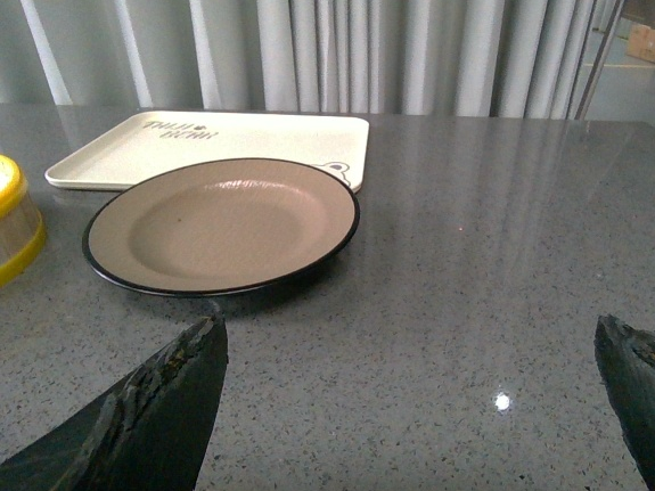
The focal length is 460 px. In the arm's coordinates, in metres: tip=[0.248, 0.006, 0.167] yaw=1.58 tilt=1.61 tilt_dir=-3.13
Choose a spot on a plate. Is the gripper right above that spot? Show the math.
Plate: at (221, 227)
Going straight down, the gripper lands: below the picture
Offset right in the picture ≈ -0.144 m
Offset up in the picture ≈ 0.293 m
Picture right, in the arm's axes = (cos(yaw), sin(yaw)) = (cos(1.58), sin(1.58)) = (-0.009, 1.000)
Picture up, in the arm's axes = (-sin(yaw), cos(yaw)) = (-1.000, -0.009)
Move = offset right × picture right + offset up × picture up = -0.144 × (-0.009, 1.000) + 0.293 × (-1.000, -0.009) = (-0.292, -0.147) m
Target = tip + move = (0.248, 0.006) + (-0.292, -0.147) = (-0.044, -0.141) m
Distance to move = √((-0.292)² + (-0.147)²) = 0.327 m
Lined up (within 0.02 m)? 0.327 ≥ 0.02, so no
